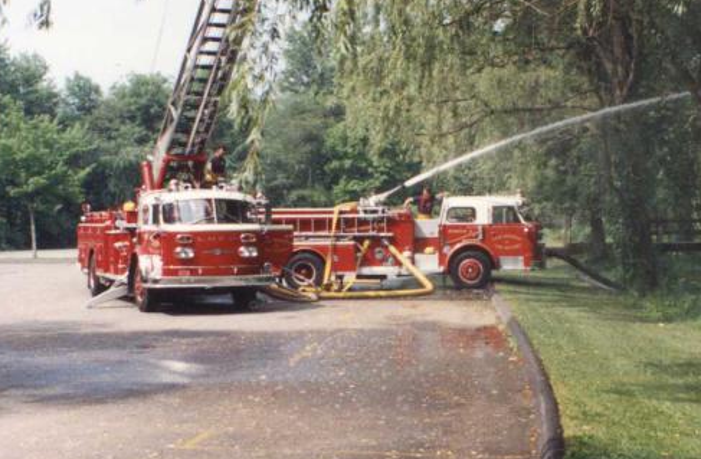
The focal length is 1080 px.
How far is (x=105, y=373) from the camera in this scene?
12.9 meters

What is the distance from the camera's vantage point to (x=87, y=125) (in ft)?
224

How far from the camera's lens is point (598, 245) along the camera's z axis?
1391 inches

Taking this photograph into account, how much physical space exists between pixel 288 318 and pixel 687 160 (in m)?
12.2

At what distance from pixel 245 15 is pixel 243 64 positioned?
1.75 feet

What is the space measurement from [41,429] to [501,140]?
850 inches

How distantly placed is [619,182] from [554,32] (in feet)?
14.1

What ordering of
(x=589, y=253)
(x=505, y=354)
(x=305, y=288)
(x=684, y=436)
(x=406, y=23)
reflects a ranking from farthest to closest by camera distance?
(x=589, y=253) → (x=305, y=288) → (x=406, y=23) → (x=505, y=354) → (x=684, y=436)

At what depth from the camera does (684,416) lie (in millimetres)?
9315

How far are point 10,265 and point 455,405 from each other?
32.1m

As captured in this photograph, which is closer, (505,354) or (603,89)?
(505,354)

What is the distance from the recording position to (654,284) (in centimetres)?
2515

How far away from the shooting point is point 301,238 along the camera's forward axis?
2540cm

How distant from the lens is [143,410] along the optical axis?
10402 millimetres

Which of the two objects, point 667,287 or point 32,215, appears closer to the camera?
point 667,287

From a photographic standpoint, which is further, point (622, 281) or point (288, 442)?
point (622, 281)

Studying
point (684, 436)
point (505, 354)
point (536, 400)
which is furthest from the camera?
point (505, 354)

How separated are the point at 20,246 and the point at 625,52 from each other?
140ft

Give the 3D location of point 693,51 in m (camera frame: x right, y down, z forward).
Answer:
(7.69, -4.01, 23.77)

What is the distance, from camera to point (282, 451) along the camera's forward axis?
8.59m

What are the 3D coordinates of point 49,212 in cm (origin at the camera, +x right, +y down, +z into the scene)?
(-1355, -80, 4944)

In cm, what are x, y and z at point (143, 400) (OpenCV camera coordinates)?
(-207, 171, 1097)

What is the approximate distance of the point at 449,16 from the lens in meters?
20.3
